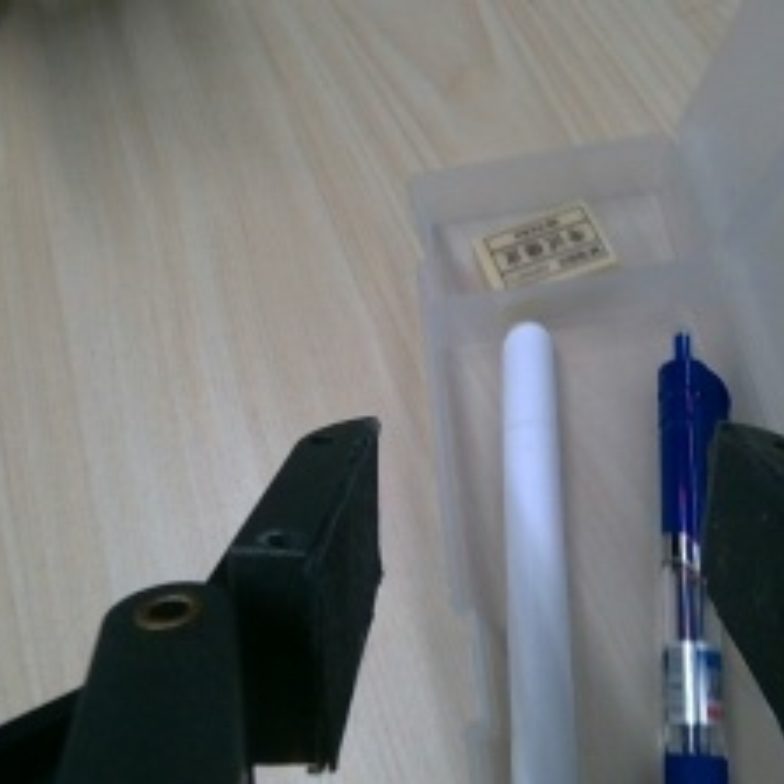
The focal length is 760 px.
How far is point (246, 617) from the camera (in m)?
0.07
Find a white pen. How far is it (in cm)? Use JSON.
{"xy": [533, 509], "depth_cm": 16.6}
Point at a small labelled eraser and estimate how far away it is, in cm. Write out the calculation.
Position in the image: (540, 246)
Opposite edges: (480, 264), (598, 232)
Apparent span = √((598 - 480)² + (264 - 232)²) = 122 px
Real span ≈ 3.4 cm
Distance from the camera = focal length · real span / apparent span = 760 · 3.4 / 122 = 21.2 cm
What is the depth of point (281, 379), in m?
0.20
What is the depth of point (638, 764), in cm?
15.2
